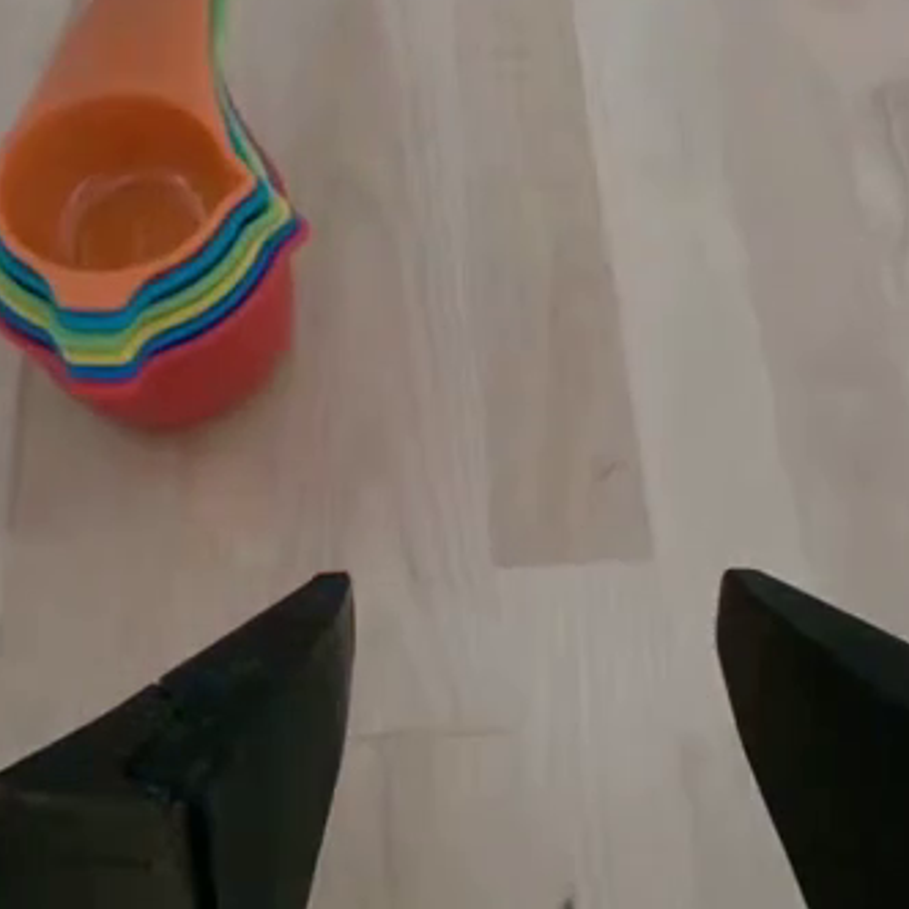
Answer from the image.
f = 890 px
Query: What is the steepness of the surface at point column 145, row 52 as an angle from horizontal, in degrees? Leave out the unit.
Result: 10
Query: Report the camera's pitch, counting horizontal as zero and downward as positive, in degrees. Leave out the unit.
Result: 68
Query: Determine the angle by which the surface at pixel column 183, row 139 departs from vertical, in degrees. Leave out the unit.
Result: 35
